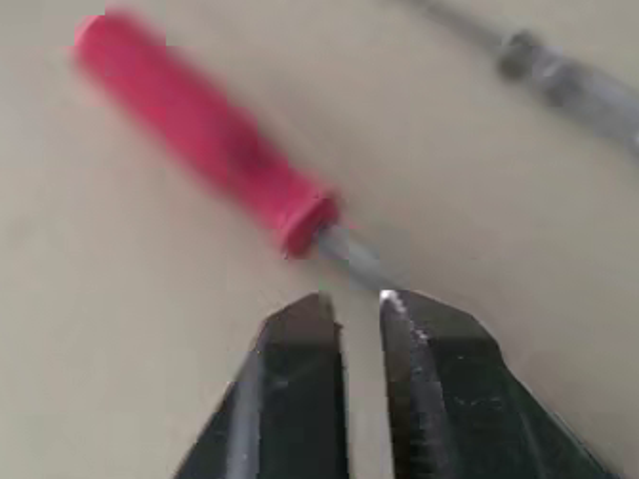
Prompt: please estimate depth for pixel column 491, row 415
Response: 3 inches

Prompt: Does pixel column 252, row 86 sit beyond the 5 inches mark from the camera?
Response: Yes

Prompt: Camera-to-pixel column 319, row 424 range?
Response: 3 inches

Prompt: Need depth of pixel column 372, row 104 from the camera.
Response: 8 inches

